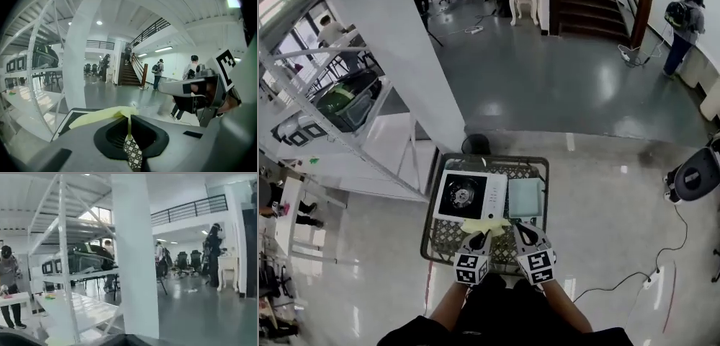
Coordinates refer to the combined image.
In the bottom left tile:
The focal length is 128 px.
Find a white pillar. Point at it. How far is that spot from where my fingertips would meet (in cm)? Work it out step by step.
Where the fingertips would meet: at (120, 333), depth ~ 10.7 cm
White pillar: at (135, 229), depth ~ 99.6 cm
Ahead = object depth - fingertip depth = 99.6 - 10.7 = 88.9 cm
Right of the fingertips ~ 6.5 cm
Down from the fingertips ~ -39.9 cm
Distance = sqrt(ahead**2 + right**2 + down**2) = sqrt(88.9**2 + 6.5**2 + (-39.9)**2) = 97.7 cm
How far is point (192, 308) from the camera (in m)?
2.03
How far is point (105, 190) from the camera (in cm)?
120.7
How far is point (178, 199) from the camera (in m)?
5.54
